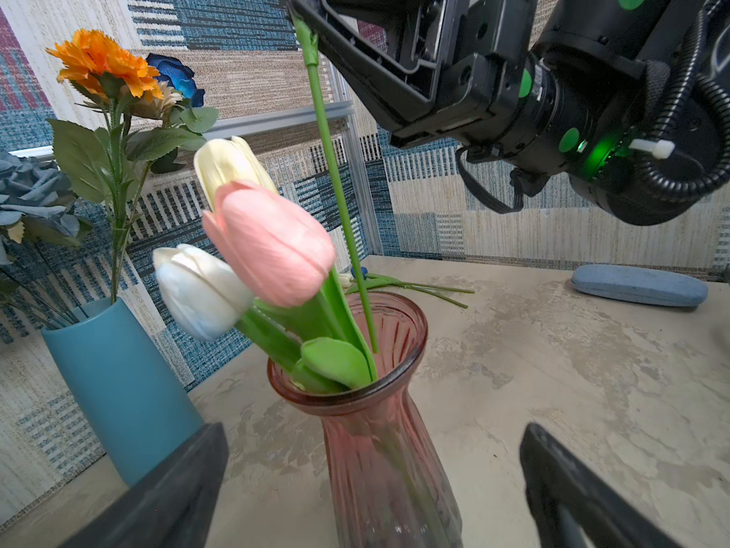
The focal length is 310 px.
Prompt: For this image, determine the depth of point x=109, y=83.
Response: About 27.6 centimeters

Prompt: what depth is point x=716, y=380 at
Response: About 33.8 centimeters

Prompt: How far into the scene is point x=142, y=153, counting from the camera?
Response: About 35.4 centimeters

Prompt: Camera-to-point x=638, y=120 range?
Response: About 18.7 centimeters

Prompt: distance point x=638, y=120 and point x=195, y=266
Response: About 26.4 centimeters

